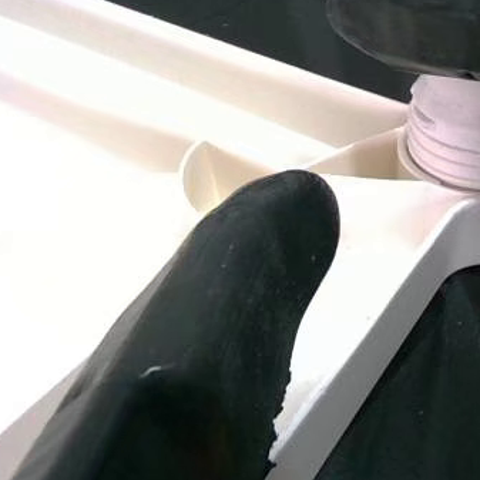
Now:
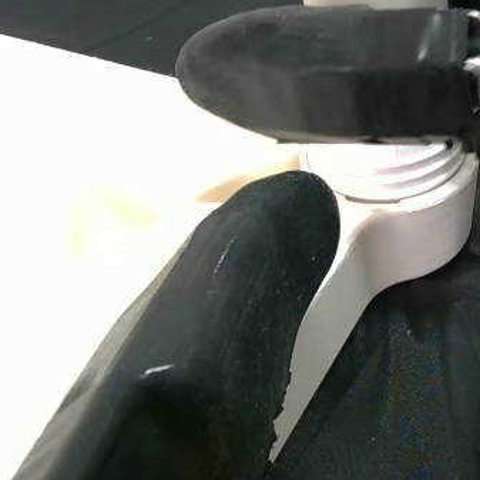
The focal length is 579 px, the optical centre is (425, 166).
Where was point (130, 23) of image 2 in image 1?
[206, 10]
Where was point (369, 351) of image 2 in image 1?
[421, 338]
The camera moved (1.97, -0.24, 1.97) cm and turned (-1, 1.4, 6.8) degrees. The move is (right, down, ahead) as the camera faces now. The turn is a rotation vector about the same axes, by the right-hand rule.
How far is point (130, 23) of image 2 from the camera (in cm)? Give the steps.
In image 1: (206, 10)
Lens distortion: small
Without the rotation = (206, 10) rotated by (1, -1.4, -6.8) degrees = (171, 26)
Disparity in x = 171 - 130 = 41 px
Pixels from centre = 171 - 425 = -254 px
Depth = (focal length · move right - pixels from centre · move ahead) / disparity = (579 · 1.97 - (-254) · 1.97) / 41 = (1140.63 - (-500.38)) / 41 = 1641.01 / 41 = 40.0 cm
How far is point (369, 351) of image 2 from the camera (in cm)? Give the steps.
In image 1: (421, 338)
Lens distortion: small
Without the rotation = (421, 338) rotated by (1, -1.4, -6.8) degrees = (427, 327)
Disparity in x = 427 - 369 = 58 px
Pixels from centre = 427 - 425 = 2 px
Depth = (focal length · move right - pixels from centre · move ahead) / disparity = (579 · 1.97 - 2 · 1.97) / 58 = (1140.63 - 3.94) / 58 = 1136.69 / 58 = 19.6 cm
